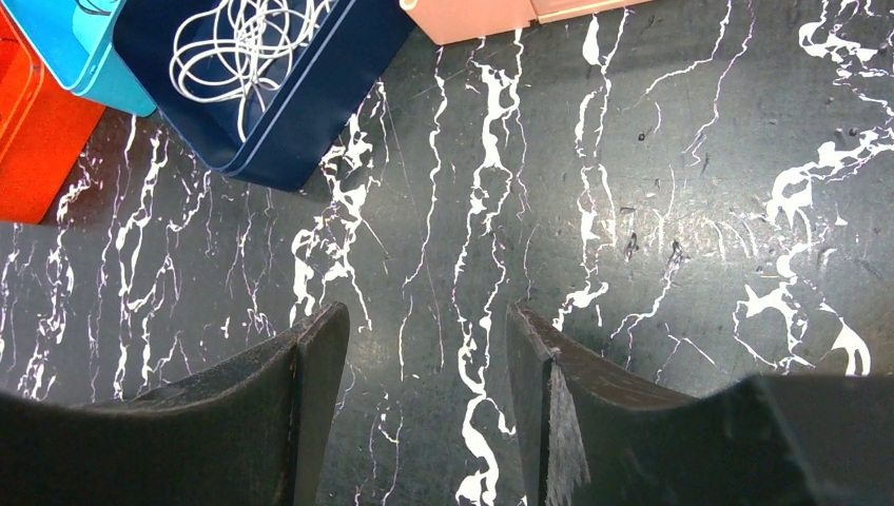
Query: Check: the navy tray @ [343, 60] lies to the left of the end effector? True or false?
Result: true
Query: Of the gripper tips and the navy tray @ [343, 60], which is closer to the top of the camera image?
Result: the navy tray @ [343, 60]
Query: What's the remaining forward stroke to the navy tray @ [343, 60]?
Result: 18.9 cm
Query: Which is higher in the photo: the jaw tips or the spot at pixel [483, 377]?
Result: the jaw tips
